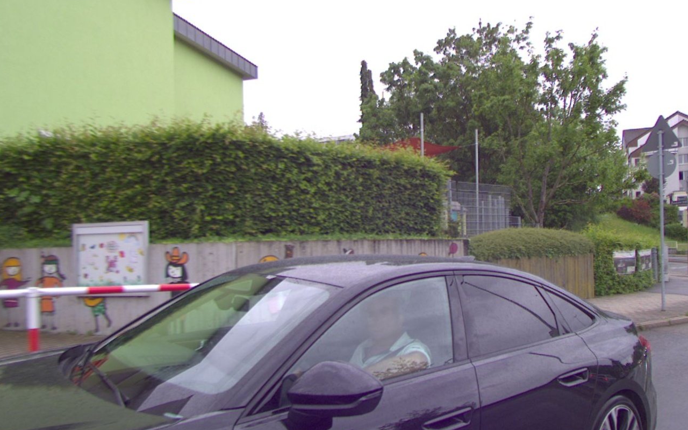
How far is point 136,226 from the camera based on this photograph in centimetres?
813

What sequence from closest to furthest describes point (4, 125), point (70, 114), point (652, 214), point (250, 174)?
point (250, 174), point (4, 125), point (70, 114), point (652, 214)

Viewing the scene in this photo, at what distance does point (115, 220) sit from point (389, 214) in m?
5.01

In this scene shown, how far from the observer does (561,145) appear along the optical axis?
951 inches

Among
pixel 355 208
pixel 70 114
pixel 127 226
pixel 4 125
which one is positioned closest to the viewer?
pixel 127 226

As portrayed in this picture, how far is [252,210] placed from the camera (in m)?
9.00

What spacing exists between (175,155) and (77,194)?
6.45ft

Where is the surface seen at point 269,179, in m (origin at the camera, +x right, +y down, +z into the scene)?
(-1.23, -0.57, 9.09)

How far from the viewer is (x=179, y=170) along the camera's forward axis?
8.70 m

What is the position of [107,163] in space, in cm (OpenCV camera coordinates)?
(-385, -81, 913)

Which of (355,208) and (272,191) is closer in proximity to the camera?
(272,191)

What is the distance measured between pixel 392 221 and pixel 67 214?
5850 mm

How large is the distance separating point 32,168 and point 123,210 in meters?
2.03

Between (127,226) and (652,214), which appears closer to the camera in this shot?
(127,226)

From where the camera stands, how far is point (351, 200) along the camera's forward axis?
1032 centimetres

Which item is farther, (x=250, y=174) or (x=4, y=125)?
(x=4, y=125)

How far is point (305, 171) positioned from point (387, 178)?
192 cm

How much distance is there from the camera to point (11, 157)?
389 inches

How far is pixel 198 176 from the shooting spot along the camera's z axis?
28.5 feet

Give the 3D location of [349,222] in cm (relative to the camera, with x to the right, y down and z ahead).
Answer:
(11, 15, 1028)

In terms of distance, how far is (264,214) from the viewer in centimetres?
919

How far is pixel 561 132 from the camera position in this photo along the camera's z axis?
82.2 ft

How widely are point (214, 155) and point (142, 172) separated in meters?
1.29
